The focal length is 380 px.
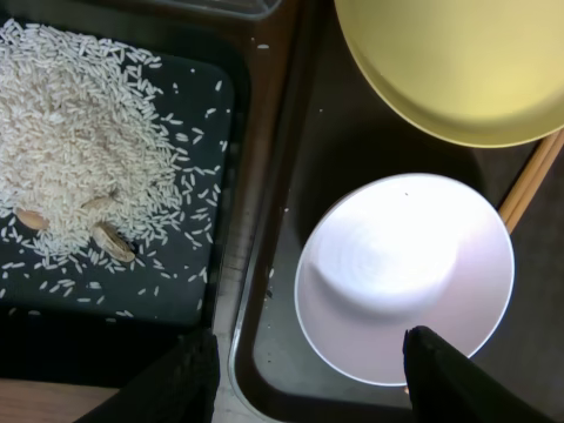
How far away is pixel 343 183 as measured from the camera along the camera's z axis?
0.747ft

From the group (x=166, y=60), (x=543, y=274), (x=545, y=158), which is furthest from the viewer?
(x=543, y=274)

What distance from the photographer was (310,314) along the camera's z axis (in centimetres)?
21.4

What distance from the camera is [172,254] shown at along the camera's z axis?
0.231m

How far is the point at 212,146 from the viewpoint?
21.9 centimetres

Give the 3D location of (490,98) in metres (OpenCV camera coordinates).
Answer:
(0.125, -0.068, 0.220)

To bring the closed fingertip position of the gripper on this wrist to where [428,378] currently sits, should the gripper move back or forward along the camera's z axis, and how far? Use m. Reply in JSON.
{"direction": "back", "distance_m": 0.018}

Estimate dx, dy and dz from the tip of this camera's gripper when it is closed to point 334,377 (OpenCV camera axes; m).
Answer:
(0.030, 0.079, 0.162)

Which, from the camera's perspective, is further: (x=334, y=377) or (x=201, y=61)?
(x=334, y=377)

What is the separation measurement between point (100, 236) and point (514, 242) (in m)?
0.258

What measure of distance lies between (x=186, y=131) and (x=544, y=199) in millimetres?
228

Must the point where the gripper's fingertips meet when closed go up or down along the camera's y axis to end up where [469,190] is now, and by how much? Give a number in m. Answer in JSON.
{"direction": "up", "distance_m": 0.044}

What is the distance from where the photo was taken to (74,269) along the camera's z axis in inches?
9.06

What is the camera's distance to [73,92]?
0.676ft

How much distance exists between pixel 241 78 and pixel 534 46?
17.3cm

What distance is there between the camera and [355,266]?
23.8 centimetres

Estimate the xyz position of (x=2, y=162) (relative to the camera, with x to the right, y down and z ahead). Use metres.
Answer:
(-0.148, -0.026, 0.212)

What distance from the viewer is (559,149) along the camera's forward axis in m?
0.229

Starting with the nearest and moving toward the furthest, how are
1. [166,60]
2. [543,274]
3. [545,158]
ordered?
1. [166,60]
2. [545,158]
3. [543,274]

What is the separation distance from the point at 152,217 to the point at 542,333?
276 mm

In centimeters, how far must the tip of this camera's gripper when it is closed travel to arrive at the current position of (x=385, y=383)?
14.1

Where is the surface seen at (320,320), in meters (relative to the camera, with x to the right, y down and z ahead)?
(0.022, 0.063, 0.221)

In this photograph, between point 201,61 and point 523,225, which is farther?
point 523,225

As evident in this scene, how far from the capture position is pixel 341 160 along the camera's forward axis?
22.4 centimetres

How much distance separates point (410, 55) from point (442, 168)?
69mm

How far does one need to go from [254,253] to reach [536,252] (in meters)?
0.188

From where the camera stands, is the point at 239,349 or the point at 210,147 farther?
the point at 239,349
